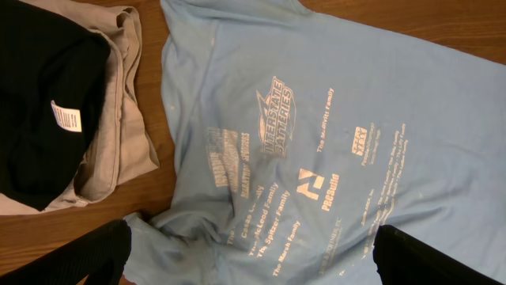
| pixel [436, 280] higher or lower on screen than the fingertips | lower |
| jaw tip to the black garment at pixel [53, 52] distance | 0.311 m |
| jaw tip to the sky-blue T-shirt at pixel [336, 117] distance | 0.328 m |
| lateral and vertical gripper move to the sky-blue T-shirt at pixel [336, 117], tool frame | 0.124 m to the right and 0.065 m down |
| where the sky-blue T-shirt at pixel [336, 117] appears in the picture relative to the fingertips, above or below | above |
